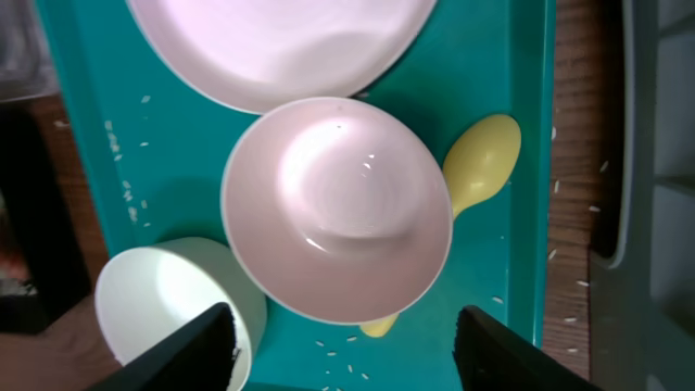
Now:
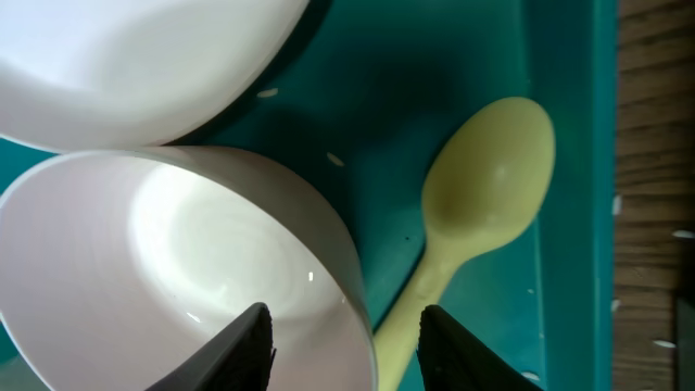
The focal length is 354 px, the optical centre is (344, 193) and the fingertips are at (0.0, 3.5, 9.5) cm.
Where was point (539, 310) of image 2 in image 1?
[507, 252]
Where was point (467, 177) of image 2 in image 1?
[470, 157]
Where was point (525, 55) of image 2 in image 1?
[508, 91]
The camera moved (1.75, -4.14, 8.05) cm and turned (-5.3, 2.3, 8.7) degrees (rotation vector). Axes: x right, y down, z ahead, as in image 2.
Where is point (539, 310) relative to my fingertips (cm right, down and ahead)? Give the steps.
In image 1: (507, 252)
Lens distortion: small
Corrected for the turn = (507, 252) rotated by (5.3, -2.3, -8.7) degrees = (493, 195)
Disparity in y = 195 − 310 = -115 px
Pixels from centre = 195 − 193 = 2 px
Depth = (focal length × move down − pixels from centre × move ahead) / disparity = (354 × (-4.14) − 2 × 8.05) / (-115) = (-1465.56 − 16.1) / (-115) = -1481.66 / (-115) = 12.9 cm
Right of the camera = (x − centre x) × depth / focal length = (539 − 344) × 12.9 / 354 = 7.1 cm
Down from the camera = (y − centre y) × depth / focal length = (310 − 193) × 12.9 / 354 = 4.3 cm
From the fingertips = (right, down, depth) − fingertips = (7.1, 4.3, 12.9) − (0.0, 3.5, 9.5) = (7.1, 0.8, 3.4) cm
Between the fingers? no
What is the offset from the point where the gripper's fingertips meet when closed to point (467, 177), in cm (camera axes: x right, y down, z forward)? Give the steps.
In image 1: (470, 157)
Lens distortion: small
Corrected for the turn = (470, 157) rotated by (5.3, -2.3, -8.7) degrees = (447, 107)
Disparity in y = 107 − 177 = -70 px
Pixels from centre = 107 − 193 = -86 px
Depth = (focal length × move down − pixels from centre × move ahead) / disparity = (354 × (-4.14) − (-86) × 8.05) / (-70) = (-1465.56 − (-692.3)) / (-70) = -773.26 / (-70) = 11.0 cm
Right of the camera = (x − centre x) × depth / focal length = (467 − 344) × 11.0 / 354 = 3.8 cm
Down from the camera = (y − centre y) × depth / focal length = (177 − 193) × 11.0 / 354 = -0.5 cm
From the fingertips = (right, down, depth) − fingertips = (3.8, -0.5, 11.0) − (0.0, 3.5, 9.5) = (3.8, -4.0, 1.5) cm
Between the fingers? no
